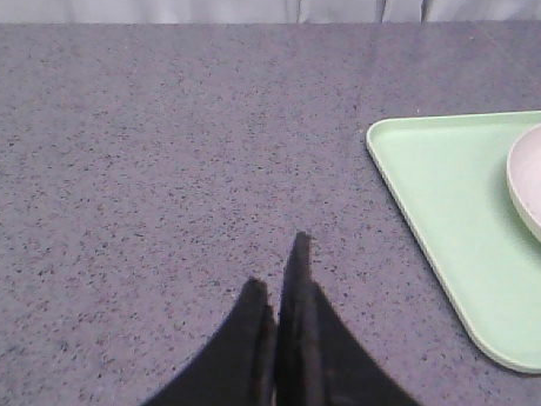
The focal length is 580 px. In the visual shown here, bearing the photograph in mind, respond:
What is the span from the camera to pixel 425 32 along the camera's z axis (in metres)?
0.717

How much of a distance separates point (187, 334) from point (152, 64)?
34.5 centimetres

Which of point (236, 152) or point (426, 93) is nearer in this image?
point (236, 152)

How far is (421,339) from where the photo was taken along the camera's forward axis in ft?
1.196

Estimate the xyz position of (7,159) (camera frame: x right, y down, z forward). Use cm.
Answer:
(-21.0, -3.5, 47.1)

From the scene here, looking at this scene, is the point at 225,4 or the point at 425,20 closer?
the point at 225,4

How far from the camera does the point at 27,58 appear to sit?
1.953 feet

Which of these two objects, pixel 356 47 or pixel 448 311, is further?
pixel 356 47

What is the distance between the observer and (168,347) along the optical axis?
349mm

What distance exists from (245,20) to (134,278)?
1.360ft

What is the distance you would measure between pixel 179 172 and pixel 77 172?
8.0 centimetres

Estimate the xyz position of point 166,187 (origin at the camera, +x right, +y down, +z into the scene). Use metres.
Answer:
(-0.082, -0.012, 0.458)

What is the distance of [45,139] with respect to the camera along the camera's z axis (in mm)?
494

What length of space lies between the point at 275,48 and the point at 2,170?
32.5 centimetres

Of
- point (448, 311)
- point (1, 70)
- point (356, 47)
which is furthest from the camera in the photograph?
point (356, 47)

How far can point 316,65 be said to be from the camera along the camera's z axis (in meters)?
0.632

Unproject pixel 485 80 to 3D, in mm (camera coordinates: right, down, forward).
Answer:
(239, -136, 634)

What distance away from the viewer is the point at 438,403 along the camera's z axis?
0.332m

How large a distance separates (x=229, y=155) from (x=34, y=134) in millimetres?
167

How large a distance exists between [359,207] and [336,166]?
0.054m

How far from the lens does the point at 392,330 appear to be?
36.8cm

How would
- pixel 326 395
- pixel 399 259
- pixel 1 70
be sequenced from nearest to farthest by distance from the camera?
pixel 326 395 < pixel 399 259 < pixel 1 70

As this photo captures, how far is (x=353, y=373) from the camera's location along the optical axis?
0.083 metres
